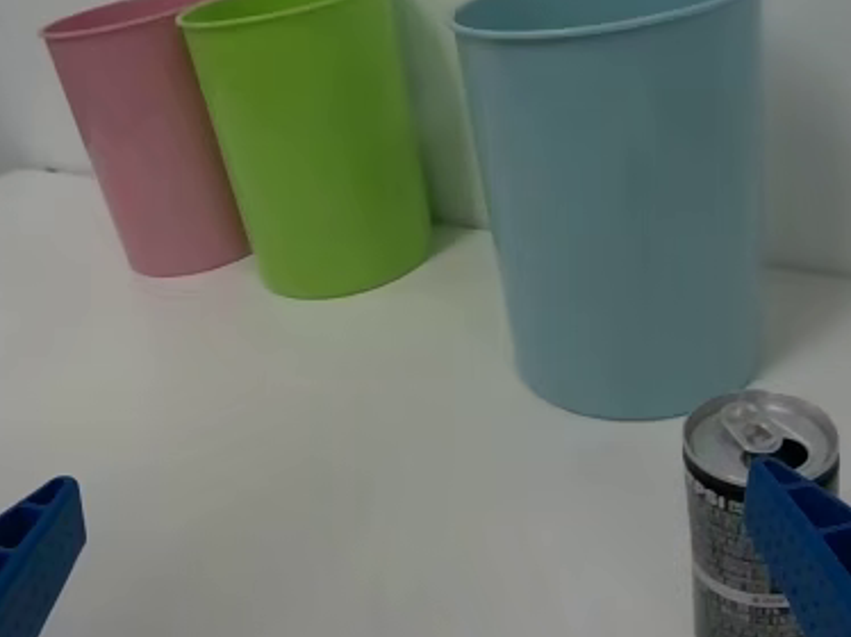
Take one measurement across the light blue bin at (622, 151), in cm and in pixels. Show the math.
Physical size ≈ 14.2 cm
Opposite edges: (485, 188), (758, 188)
Size in the image = 758 − 485 = 273 px
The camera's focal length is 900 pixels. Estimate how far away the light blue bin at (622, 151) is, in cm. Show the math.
Distance = focal length × physical size ÷ size in the image = 900 × 14.2 ÷ 273 = 46.8 cm
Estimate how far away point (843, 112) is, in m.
0.542
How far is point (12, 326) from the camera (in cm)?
75.5
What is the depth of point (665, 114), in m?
0.418
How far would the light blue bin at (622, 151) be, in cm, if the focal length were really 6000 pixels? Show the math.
Distance = focal length × physical size ÷ size in the image = 6000 × 14.2 ÷ 273 = 312.1 cm
